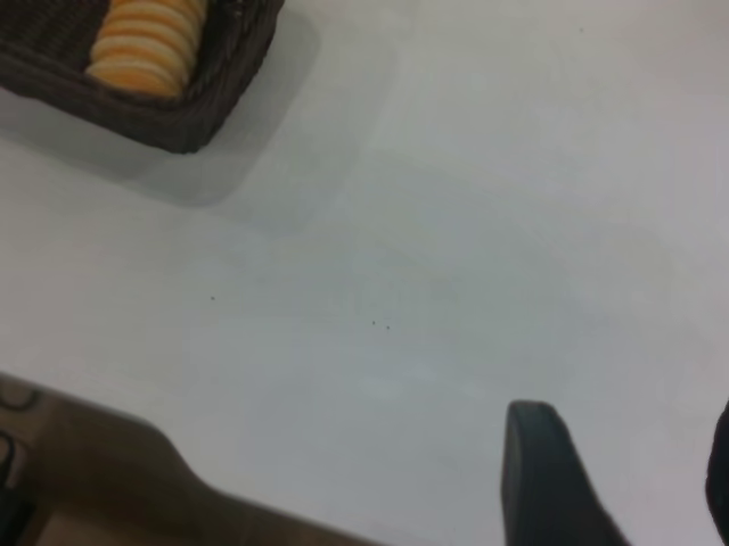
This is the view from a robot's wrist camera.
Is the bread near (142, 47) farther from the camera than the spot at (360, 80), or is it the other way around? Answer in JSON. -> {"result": "spot at (360, 80)"}
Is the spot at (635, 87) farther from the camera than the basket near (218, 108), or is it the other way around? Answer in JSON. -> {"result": "spot at (635, 87)"}
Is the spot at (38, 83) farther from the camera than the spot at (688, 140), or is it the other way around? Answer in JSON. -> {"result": "spot at (688, 140)"}
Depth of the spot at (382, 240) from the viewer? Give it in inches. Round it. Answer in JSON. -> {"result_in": 19}
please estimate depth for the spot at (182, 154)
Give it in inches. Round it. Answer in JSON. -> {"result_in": 19}
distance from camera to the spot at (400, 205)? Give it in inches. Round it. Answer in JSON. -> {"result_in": 19}
